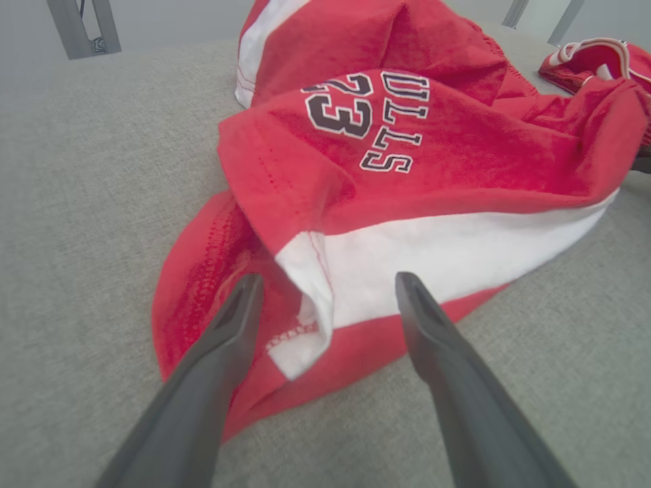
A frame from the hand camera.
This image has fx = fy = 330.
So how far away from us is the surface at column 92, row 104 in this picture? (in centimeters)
19.2 cm
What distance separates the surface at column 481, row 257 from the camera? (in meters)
0.146 m
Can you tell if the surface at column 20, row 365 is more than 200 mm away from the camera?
No
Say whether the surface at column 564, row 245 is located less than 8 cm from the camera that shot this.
No
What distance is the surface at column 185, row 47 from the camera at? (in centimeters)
26.4 cm
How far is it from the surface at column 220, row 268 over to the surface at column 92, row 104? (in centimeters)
15.5 cm
